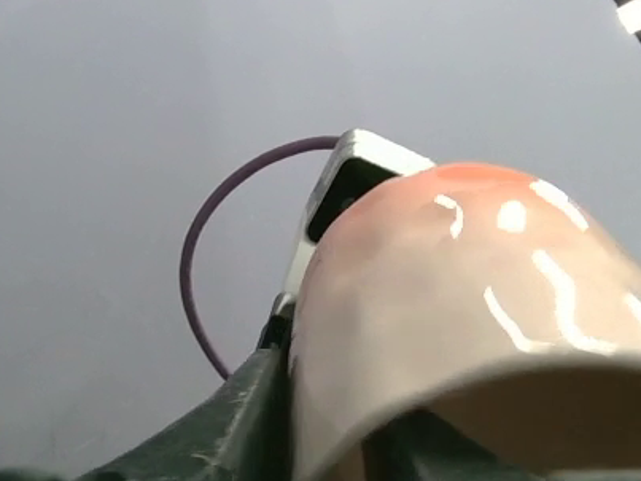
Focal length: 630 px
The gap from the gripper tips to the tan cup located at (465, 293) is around 5.5 cm.
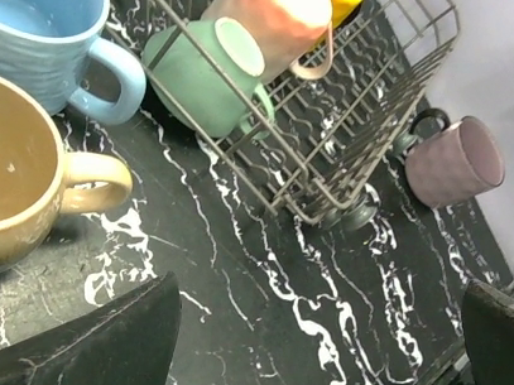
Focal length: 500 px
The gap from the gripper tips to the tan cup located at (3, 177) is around 22.5 cm.
